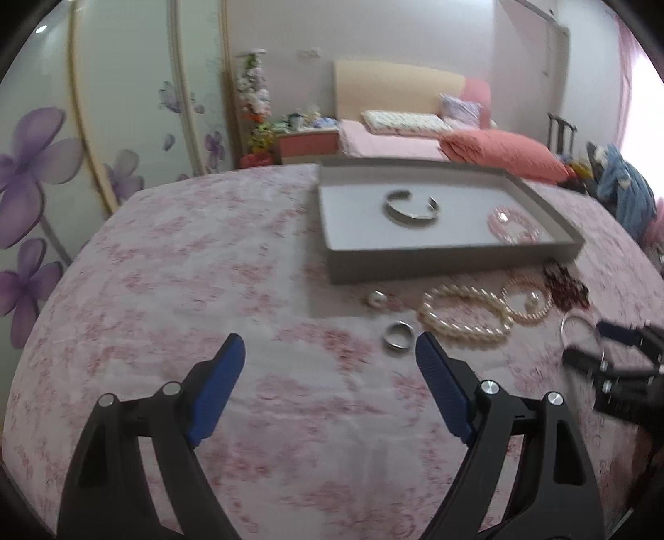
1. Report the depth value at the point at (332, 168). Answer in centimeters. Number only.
33.8
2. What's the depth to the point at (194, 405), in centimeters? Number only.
6.3
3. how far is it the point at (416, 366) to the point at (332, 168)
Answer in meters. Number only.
0.282
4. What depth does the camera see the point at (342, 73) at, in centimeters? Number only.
161.8
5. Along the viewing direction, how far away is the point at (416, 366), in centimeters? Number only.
15.2
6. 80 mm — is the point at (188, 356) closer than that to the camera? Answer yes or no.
no
